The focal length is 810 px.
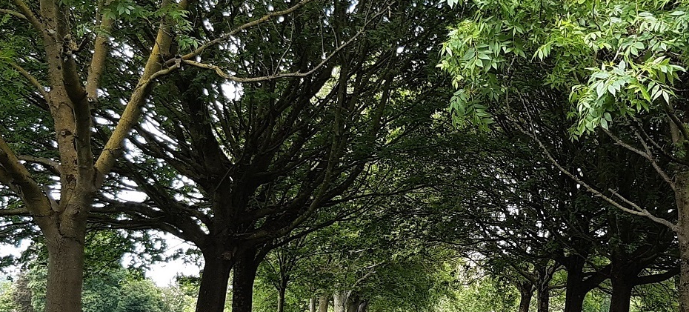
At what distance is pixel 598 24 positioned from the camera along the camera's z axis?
26.1ft

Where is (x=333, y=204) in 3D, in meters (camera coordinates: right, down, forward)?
(-0.30, 1.33, 21.95)

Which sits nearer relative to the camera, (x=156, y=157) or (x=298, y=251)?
(x=156, y=157)

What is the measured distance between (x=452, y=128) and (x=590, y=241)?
14.0ft

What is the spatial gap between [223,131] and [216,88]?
110 inches

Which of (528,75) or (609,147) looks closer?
(528,75)

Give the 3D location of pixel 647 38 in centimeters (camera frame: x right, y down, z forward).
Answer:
(280, -109, 735)

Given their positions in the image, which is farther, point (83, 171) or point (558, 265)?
point (558, 265)

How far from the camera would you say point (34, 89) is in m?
15.8

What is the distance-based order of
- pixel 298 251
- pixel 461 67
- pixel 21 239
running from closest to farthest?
pixel 461 67 → pixel 21 239 → pixel 298 251

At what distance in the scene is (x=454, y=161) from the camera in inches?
793

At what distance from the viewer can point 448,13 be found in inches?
590

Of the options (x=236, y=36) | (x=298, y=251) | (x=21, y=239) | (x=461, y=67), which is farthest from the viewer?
(x=298, y=251)

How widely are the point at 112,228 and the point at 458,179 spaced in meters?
8.88

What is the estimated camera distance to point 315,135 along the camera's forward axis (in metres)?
18.9

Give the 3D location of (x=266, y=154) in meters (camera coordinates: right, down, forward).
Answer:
(-1.78, -0.03, 18.79)

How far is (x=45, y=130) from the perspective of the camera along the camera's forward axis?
16.9 metres

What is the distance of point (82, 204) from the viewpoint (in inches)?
502

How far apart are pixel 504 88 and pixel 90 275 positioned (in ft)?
55.6

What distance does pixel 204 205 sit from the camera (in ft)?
71.3

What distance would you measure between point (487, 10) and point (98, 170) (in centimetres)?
723

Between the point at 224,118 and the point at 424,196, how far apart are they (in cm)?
808

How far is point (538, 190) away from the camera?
2099cm
